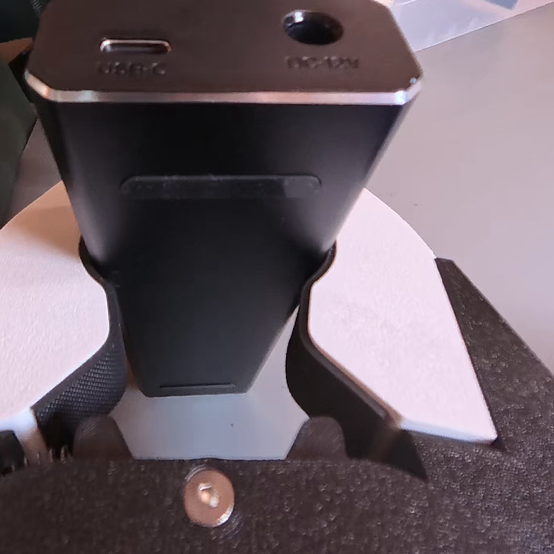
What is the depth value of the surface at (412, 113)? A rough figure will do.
31cm.
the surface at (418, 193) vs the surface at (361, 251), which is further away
The surface at (418, 193).
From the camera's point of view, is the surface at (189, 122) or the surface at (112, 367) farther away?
The surface at (112, 367).
